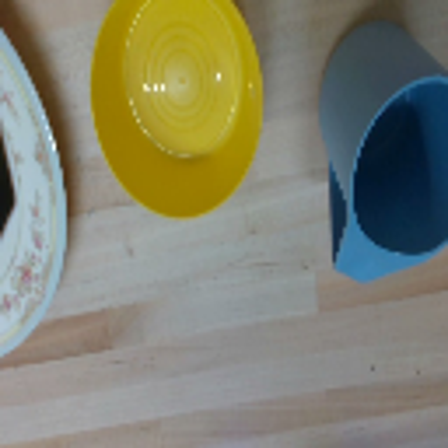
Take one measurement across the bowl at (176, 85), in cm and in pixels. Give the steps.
Actual size: about 12.4 cm
Opposite edges: (92, 108), (260, 108)
Apparent size = 260 - 92 = 168 px
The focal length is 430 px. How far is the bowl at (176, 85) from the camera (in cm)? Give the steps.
Distance from the camera = focal length * actual size / apparent size = 430 * 12.4 / 168 = 31.7 cm
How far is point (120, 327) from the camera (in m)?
0.410
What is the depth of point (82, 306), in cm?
40.3
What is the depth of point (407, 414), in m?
0.450
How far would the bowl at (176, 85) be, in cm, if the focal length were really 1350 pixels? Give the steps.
Distance from the camera = focal length * actual size / apparent size = 1350 * 12.4 / 168 = 99.6 cm
